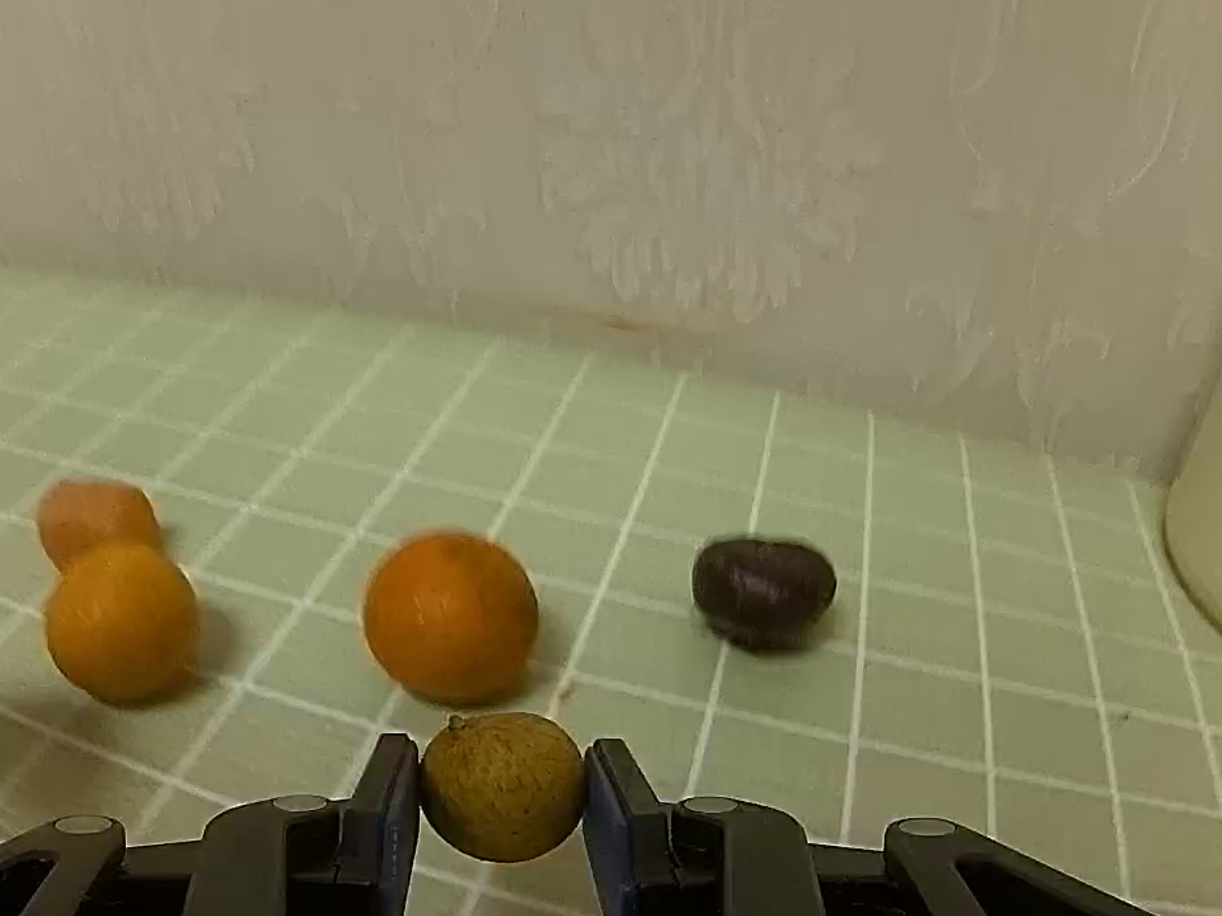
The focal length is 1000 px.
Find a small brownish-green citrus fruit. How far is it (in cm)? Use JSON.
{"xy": [503, 789], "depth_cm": 13.1}
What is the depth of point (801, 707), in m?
0.249
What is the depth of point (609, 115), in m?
0.369
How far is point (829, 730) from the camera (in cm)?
24.2
